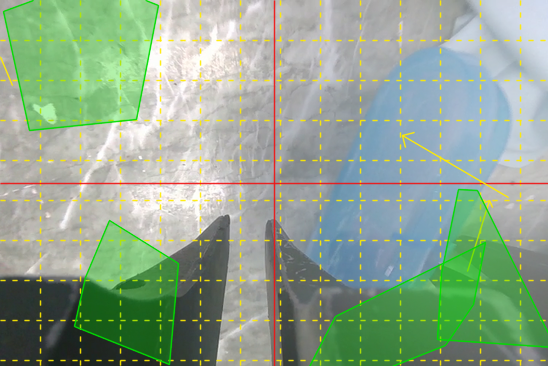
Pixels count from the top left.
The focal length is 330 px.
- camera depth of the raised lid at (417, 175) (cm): 11
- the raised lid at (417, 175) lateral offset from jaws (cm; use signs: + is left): -6
